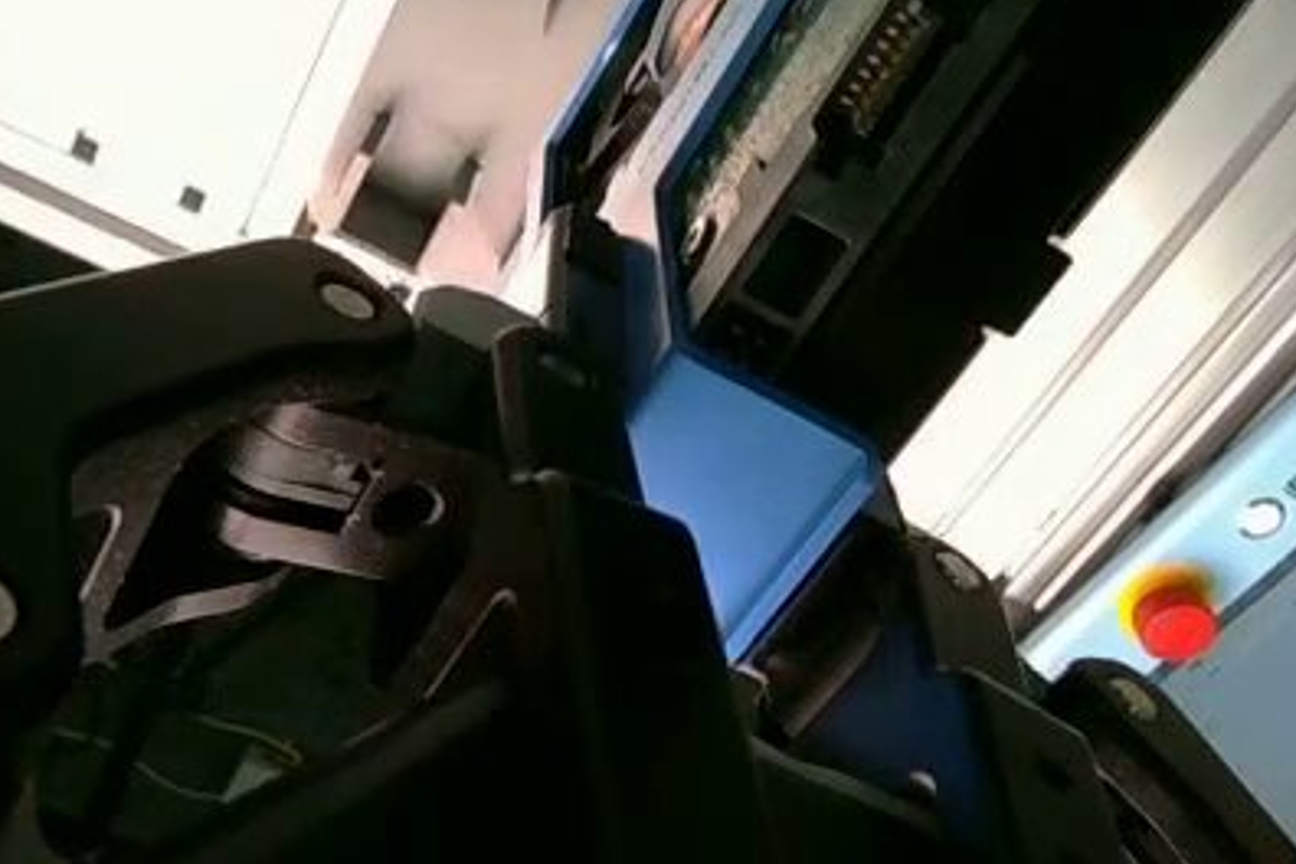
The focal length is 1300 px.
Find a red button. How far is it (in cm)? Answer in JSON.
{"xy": [1173, 620], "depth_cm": 49.0}
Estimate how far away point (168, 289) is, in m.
0.099
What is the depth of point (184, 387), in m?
0.091
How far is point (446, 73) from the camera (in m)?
0.431
